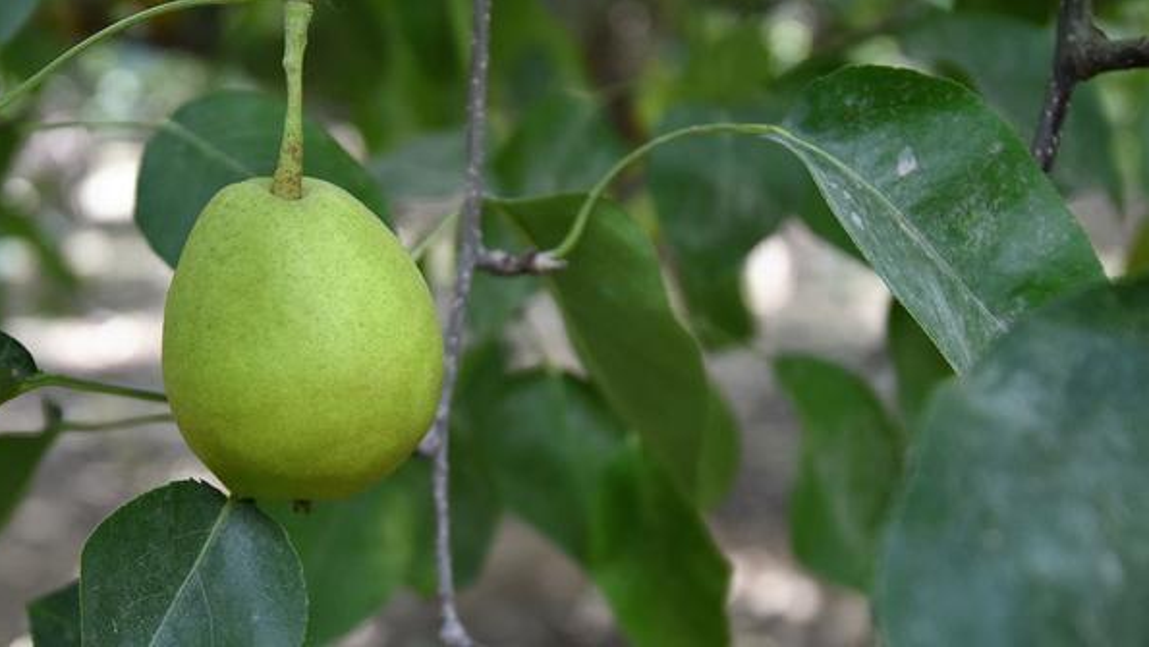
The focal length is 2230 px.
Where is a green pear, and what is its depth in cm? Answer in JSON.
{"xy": [300, 344], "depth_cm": 38.8}
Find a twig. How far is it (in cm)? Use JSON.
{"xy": [518, 263], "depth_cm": 49.6}
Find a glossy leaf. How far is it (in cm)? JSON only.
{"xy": [941, 203], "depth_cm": 42.8}
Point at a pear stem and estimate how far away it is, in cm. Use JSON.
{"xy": [296, 76], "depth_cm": 41.0}
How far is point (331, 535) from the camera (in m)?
0.607
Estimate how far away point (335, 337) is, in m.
0.390
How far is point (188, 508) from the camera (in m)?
0.426
